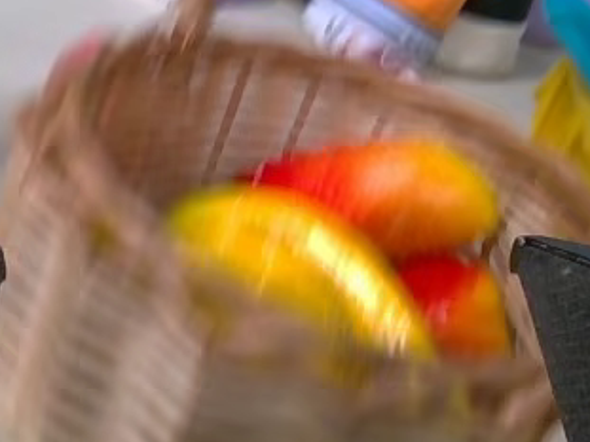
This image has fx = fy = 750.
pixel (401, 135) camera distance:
32.0 centimeters
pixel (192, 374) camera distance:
16.7 centimeters
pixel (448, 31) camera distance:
63.0 centimeters
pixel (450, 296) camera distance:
29.0 centimeters
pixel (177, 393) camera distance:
17.0 centimeters
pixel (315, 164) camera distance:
30.2 centimeters
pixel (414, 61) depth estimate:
61.2 centimeters
